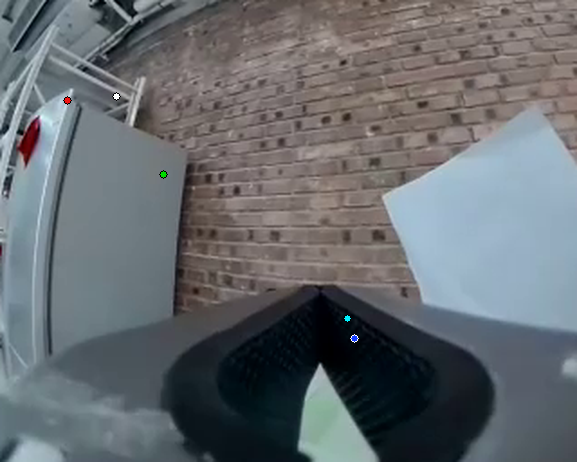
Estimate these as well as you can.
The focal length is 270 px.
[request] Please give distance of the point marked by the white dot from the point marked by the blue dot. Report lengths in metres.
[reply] Roughly 1.772 meters in a straight line.
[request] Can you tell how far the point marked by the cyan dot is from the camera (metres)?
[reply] It's about 0.097 meters away.
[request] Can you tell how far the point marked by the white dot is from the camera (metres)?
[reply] The camera is 1.310 meters from the point marked by the white dot.
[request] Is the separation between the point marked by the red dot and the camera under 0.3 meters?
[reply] No.
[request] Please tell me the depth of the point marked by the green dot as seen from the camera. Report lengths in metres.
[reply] 1.005 meters or so.
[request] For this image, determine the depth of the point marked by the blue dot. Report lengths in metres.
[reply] 0.094 meters or so.
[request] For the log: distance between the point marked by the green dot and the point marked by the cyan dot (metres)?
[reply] About 1.068 meters, straight-line.
